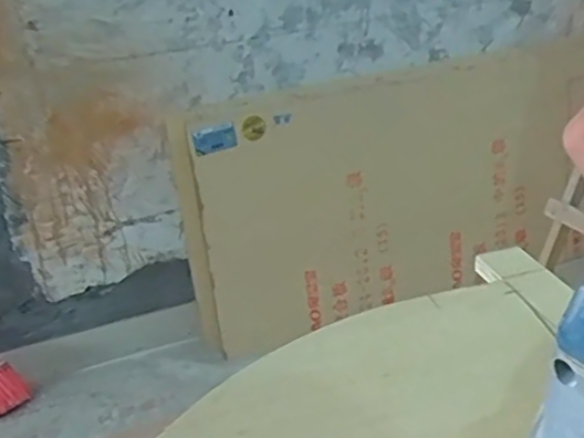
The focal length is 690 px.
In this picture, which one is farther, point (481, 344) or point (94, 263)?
point (94, 263)

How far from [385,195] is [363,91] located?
265 millimetres

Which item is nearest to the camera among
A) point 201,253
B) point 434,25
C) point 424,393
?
point 424,393

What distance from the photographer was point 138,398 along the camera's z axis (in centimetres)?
158.9

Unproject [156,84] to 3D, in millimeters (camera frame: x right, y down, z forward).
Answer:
(-299, -296, 1543)

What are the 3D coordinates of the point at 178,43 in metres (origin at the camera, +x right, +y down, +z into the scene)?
(-0.250, -0.384, 1.543)

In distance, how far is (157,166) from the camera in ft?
5.262

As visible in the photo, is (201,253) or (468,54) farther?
(468,54)

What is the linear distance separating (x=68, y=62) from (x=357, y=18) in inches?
27.37

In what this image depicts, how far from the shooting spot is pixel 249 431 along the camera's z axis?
15.99 inches

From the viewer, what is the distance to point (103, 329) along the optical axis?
66.08 inches

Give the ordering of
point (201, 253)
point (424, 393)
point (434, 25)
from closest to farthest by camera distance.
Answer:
point (424, 393)
point (201, 253)
point (434, 25)

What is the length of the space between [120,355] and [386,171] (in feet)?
2.655

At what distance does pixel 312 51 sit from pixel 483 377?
133.5 cm

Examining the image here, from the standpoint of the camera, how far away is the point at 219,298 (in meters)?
1.641

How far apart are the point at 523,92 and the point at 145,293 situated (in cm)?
113.8

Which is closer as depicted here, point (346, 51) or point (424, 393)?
point (424, 393)

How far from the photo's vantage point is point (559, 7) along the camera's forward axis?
189.3 cm

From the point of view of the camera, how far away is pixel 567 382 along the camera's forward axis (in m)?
0.245

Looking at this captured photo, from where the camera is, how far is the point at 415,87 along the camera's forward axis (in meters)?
1.799

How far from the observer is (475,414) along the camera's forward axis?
0.412 m

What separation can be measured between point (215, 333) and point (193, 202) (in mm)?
317

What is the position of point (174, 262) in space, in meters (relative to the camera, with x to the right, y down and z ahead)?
(-0.293, 0.109, 1.716)
